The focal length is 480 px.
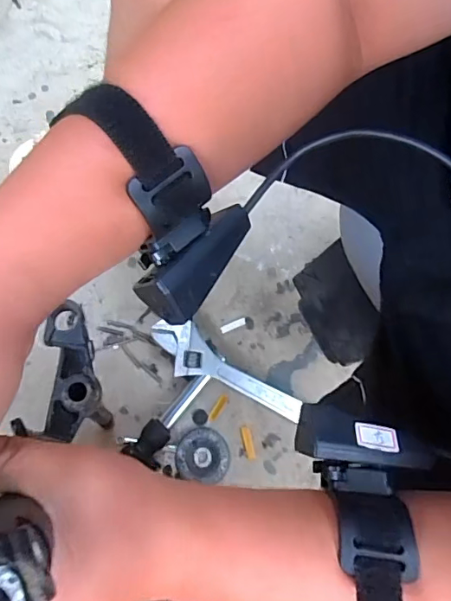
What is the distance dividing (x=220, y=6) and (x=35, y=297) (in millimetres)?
156

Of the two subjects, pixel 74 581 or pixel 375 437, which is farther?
pixel 375 437

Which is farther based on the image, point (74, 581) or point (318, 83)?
point (318, 83)

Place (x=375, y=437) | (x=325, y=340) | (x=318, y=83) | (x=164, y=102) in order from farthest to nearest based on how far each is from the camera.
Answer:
(x=325, y=340) > (x=375, y=437) > (x=318, y=83) > (x=164, y=102)

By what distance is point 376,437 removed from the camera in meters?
0.303

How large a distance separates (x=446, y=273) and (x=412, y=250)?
32 mm

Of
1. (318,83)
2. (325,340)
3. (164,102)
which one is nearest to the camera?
(164,102)

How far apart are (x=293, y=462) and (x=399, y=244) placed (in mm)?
539

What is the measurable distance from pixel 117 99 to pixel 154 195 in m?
0.046

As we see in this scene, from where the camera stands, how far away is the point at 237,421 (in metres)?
0.848

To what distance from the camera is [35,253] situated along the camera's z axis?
0.183 meters

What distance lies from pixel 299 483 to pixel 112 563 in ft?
2.210

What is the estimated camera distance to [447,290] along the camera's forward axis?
0.379m

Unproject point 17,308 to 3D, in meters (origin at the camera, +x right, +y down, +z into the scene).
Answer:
(-0.081, 0.001, 0.183)

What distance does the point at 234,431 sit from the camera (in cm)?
84.5

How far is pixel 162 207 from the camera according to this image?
20.8 centimetres

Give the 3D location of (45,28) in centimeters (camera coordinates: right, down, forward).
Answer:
(-38.4, -58.1, 91.1)

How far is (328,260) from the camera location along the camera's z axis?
2.328 ft

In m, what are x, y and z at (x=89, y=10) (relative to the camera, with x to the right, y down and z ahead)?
(-0.294, -0.630, 0.928)

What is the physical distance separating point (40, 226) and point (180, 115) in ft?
0.254

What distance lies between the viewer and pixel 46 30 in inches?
35.78

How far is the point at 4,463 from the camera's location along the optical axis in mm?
217

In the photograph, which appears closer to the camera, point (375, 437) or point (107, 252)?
point (107, 252)
